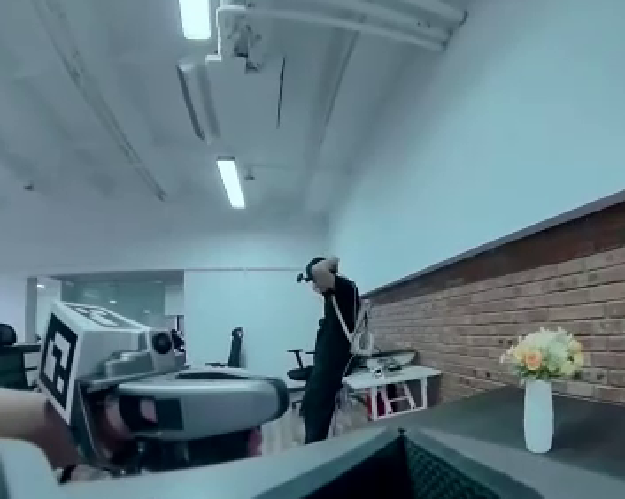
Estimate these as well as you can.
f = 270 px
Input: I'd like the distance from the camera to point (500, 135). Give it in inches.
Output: 37.6
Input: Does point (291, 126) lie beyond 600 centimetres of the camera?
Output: Nope.
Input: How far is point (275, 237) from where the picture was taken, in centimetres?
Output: 479.5
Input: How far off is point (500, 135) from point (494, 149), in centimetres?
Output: 6.7
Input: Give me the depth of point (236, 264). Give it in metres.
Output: 4.632
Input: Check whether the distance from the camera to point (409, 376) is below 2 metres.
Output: Yep.
